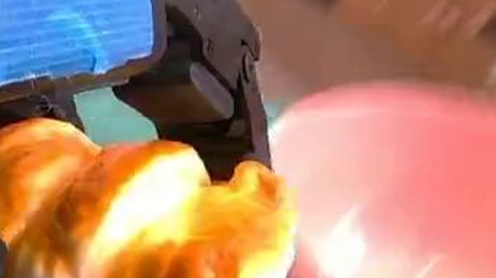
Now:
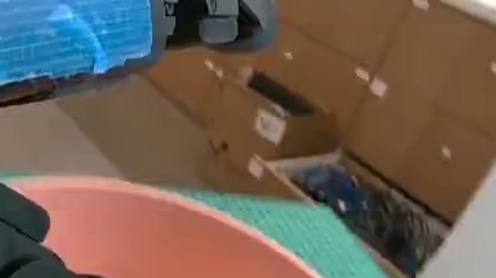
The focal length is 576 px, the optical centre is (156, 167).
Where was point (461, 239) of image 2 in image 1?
out of view
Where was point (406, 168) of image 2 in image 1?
out of view
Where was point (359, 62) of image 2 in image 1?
out of view
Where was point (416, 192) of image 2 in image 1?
out of view
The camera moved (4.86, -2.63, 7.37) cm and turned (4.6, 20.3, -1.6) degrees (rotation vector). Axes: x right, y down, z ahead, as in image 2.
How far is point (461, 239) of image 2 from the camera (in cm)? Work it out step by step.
Match in image 1: out of view, so can't triangulate
Estimated depth ~ 86.6 cm
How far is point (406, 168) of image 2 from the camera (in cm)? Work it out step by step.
Match in image 1: out of view, so can't triangulate
Estimated depth ~ 165.2 cm
